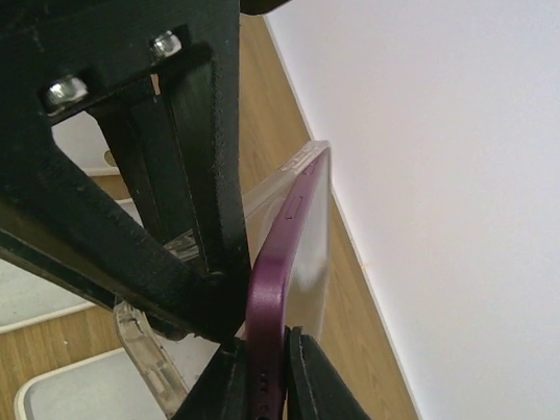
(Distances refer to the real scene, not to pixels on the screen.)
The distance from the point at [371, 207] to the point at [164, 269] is 51.5 centimetres.
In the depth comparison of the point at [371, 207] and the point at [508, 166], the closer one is the point at [508, 166].
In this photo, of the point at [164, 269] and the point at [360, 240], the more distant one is the point at [360, 240].
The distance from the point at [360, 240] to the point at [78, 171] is 54.7 centimetres.
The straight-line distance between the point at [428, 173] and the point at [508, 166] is 8.9 centimetres.
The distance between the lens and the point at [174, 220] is 10.0 centimetres.
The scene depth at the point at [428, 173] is 51.6 centimetres.
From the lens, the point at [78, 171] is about 5.9 centimetres away.
